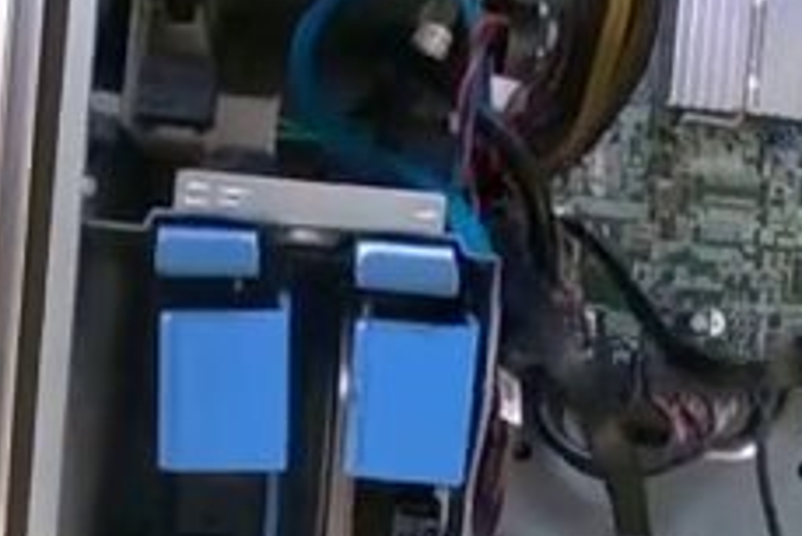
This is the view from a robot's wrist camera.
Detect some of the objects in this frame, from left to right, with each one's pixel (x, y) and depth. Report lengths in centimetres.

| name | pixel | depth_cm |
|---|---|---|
| black cable | [499, 134] | 28.4 |
| black cable | [684, 355] | 36.7 |
| black cable | [698, 425] | 36.5 |

